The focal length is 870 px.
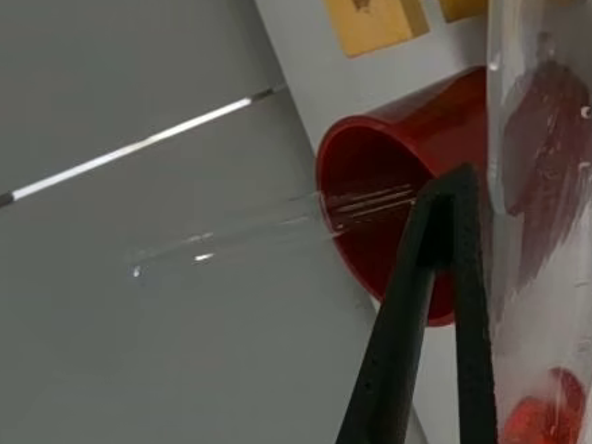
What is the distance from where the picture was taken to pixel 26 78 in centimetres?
44.2

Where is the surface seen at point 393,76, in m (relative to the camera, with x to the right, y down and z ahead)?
(0.048, -0.070, 0.419)

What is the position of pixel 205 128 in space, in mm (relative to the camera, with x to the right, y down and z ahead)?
(-45, -50, 484)

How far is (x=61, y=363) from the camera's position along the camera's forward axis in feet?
1.470

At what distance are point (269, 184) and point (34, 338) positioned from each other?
0.144 m

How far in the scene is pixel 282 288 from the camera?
0.504m

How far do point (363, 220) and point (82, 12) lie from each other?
0.195 meters

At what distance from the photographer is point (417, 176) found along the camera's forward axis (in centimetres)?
35.8

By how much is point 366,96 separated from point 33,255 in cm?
17.6

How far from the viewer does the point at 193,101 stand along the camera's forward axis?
480mm

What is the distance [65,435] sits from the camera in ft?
1.471

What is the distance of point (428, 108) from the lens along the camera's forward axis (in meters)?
0.300

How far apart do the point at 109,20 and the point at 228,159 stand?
0.299ft

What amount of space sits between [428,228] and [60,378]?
0.361m

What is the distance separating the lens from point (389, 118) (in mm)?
293

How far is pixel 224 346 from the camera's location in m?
0.488

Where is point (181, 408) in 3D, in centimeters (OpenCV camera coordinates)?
(-5.7, 9.8, 47.7)

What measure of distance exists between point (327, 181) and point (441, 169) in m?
0.068
